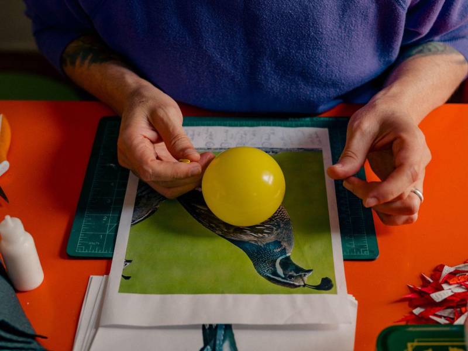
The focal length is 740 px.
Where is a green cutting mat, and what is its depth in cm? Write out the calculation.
Location: (113, 189)
Endpoints: (81, 194), (364, 178)
Apparent span = √((364 − 81)² + (194 − 178)²) = 283 px
True span ≈ 29.6 cm
Depth = focal length × true span ÷ apparent span = 740 × 29.6 ÷ 283 = 77.4 cm
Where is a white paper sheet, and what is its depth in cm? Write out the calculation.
Location: (226, 302)
Endpoints: (101, 325), (331, 179)
Apparent span = √((331 − 101)² + (325 − 179)²) = 272 px
True span ≈ 25.0 cm
Depth = focal length × true span ÷ apparent span = 740 × 25.0 ÷ 272 = 68.0 cm
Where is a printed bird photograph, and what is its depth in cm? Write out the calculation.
Location: (230, 245)
Endpoints: (126, 257), (328, 227)
Apparent span = √((328 − 126)² + (257 − 227)²) = 204 px
True span ≈ 20.0 cm
Depth = focal length × true span ÷ apparent span = 740 × 20.0 ÷ 204 = 72.5 cm
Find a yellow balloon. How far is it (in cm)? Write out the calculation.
Location: (243, 186)
Endpoints: (201, 187), (285, 185)
Apparent span = √((285 − 201)² + (187 − 185)²) = 84 px
True span ≈ 8.2 cm
Depth = focal length × true span ÷ apparent span = 740 × 8.2 ÷ 84 = 72.2 cm
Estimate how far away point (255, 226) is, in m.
0.742
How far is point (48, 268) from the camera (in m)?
0.713
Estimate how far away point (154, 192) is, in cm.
78.0
